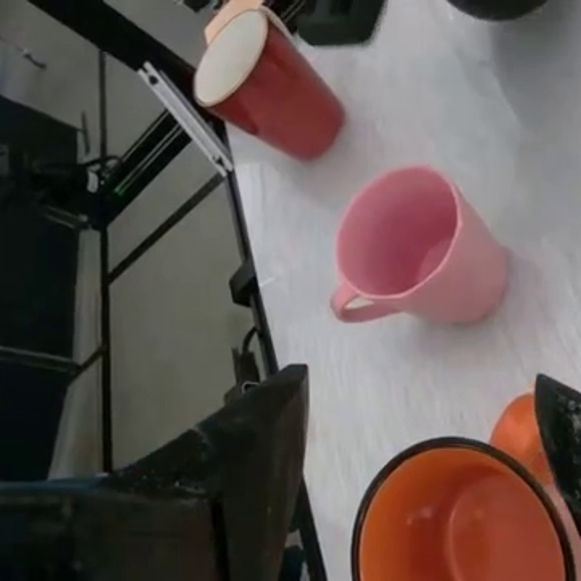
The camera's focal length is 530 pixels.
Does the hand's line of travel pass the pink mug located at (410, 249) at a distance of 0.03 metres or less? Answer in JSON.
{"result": false}
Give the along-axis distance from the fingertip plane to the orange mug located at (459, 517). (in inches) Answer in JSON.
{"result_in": 6}
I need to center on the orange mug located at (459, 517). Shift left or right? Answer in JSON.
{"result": "right"}
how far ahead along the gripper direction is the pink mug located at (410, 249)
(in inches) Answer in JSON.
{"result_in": 11}
